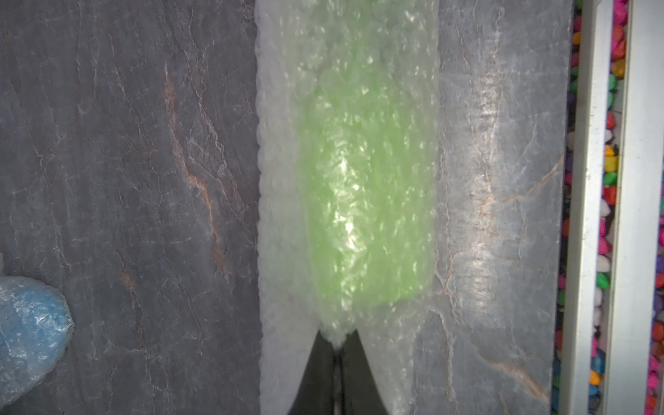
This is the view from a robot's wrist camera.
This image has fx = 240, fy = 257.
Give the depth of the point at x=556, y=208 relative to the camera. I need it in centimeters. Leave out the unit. 15.2
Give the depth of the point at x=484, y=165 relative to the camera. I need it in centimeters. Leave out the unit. 15.8
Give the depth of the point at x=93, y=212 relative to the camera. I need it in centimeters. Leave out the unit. 22.8
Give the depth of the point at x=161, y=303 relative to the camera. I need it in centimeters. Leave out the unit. 21.6
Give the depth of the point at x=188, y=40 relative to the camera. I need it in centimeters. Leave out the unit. 19.9
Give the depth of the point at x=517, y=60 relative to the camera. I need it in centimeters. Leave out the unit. 15.2
